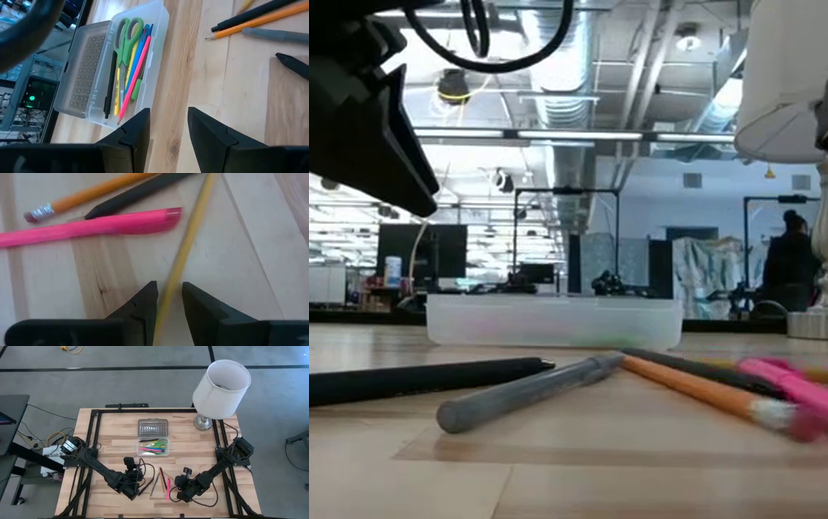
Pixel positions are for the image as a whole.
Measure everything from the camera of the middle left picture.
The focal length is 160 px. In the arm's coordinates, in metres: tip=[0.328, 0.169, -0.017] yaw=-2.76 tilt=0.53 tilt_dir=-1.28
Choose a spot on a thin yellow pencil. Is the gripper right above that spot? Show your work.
Thin yellow pencil: at (186, 252)
Where the gripper would land: (169, 287)
Error right in the image ≈ 0.012 m
Error up in the image ≈ 0.024 m
Image right, in the arm's axes = (cos(yaw), sin(yaw)) = (cos(-2.76), sin(-2.76)) = (-0.928, -0.372)
Image up, in the arm's axes = (-sin(yaw), cos(yaw)) = (0.372, -0.928)
Move = error right · image right + error up · image up = 0.012 · (-0.928, -0.372) + 0.024 · (0.372, -0.928) = (-0.002, -0.027) m
Goal = tip + move = (0.328, 0.169) + (-0.002, -0.027) = (0.326, 0.142) m
Length of the move = √((-0.002)² + (-0.027)²) = 0.027 m
Lined up (within 0.02 m)? 0.027 ≥ 0.02, so no
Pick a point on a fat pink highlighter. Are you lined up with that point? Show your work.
Fat pink highlighter: at (92, 227)
Where the gripper would land: (169, 287)
Error right in the image ≈ -0.052 m
Error up in the image ≈ 0.039 m
Image right, in the arm's axes = (cos(yaw), sin(yaw)) = (cos(-2.76), sin(-2.76)) = (-0.928, -0.372)
Image up, in the arm's axes = (-sin(yaw), cos(yaw)) = (0.372, -0.928)
Move = error right · image right + error up · image up = -0.052 · (-0.928, -0.372) + 0.039 · (0.372, -0.928) = (0.063, -0.017) m
Goal = tip + move = (0.328, 0.169) + (0.063, -0.017) = (0.391, 0.152) m
Length of the move = √(0.063² + (-0.017)²) = 0.065 m
Lined up (within 0.02 m)? 0.065 ≥ 0.02, so no
